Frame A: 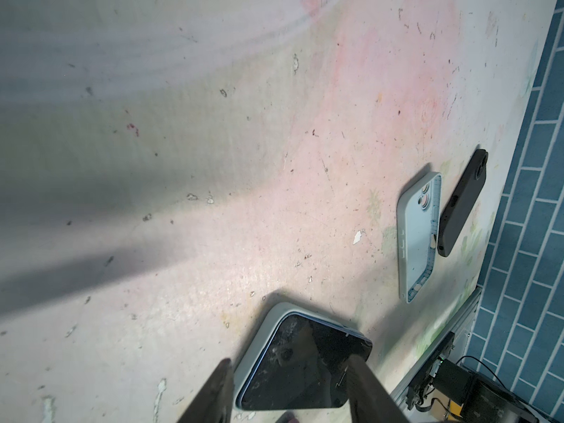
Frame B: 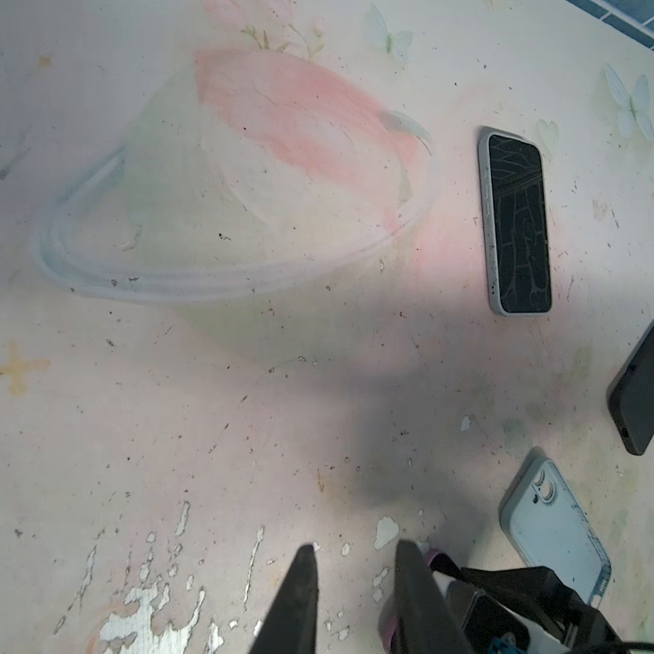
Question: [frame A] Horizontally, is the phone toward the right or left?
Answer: Right

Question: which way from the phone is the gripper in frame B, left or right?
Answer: Left

